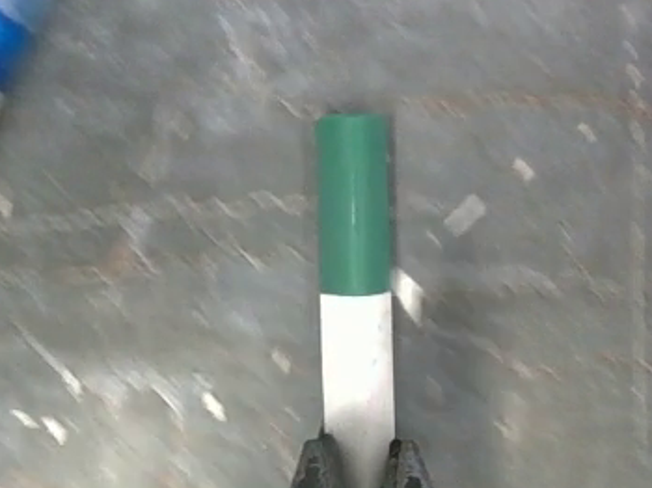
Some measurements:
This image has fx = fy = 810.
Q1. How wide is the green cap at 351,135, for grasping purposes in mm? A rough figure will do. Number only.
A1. 12

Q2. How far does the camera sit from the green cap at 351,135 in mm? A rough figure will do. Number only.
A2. 134

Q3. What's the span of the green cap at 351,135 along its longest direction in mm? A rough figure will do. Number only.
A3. 30

